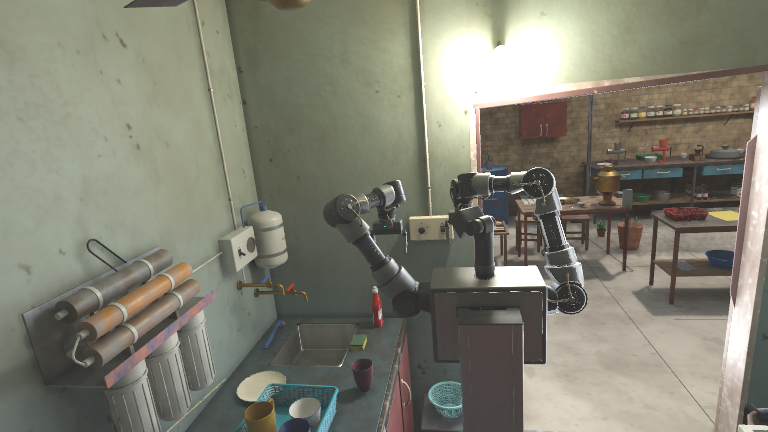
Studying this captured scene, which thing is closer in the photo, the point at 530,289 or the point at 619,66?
the point at 530,289

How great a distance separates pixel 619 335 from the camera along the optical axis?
3.489 meters

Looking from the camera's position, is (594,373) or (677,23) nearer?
(677,23)

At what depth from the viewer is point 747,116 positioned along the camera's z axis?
6.219 meters

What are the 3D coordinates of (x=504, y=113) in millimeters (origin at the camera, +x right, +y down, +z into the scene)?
(1895, -1612, 6734)

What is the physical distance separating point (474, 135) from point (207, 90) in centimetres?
124.0

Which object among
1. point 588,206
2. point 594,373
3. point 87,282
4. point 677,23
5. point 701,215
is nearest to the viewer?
point 87,282

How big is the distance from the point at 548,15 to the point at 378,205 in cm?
118.0

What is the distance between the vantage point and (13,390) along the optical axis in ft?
3.391

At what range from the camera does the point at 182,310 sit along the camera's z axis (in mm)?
1473

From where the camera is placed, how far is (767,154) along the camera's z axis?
1.926m

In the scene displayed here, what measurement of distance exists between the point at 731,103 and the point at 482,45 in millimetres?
6316

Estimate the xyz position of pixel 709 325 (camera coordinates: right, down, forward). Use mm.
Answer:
(2671, 899, 3515)

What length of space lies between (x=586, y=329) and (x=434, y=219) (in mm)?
2265

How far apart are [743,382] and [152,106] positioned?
2.997 m

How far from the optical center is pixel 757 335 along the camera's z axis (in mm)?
2097

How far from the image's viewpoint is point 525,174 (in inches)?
54.99

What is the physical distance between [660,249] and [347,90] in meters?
4.789

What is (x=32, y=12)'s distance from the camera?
44.16 inches

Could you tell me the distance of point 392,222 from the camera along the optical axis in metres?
1.637

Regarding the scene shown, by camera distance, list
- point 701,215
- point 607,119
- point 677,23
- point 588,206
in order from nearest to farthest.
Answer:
point 677,23 → point 701,215 → point 588,206 → point 607,119

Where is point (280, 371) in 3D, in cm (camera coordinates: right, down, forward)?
(-47.7, 71.7, 197.6)

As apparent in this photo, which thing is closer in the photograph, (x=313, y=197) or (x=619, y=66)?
(x=619, y=66)
